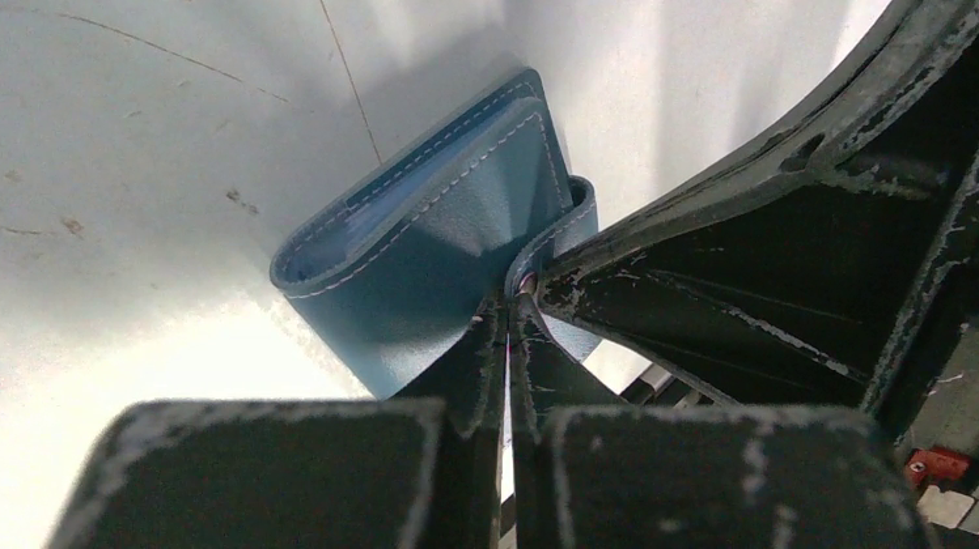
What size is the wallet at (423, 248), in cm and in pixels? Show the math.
Real size ≈ 7.3 cm
Edge pixels: (318, 333), (558, 141)
Size in the image = √((558 - 318)² + (333 - 141)²) = 307 px
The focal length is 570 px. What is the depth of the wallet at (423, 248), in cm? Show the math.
Distance from the camera = focal length · real size / size in the image = 570 · 7.3 / 307 = 13.6 cm
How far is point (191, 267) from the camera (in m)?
0.107
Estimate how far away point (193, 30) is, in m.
0.091
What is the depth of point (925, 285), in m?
0.088
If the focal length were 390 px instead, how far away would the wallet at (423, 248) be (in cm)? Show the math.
Distance from the camera = focal length · real size / size in the image = 390 · 7.3 / 307 = 9.3 cm
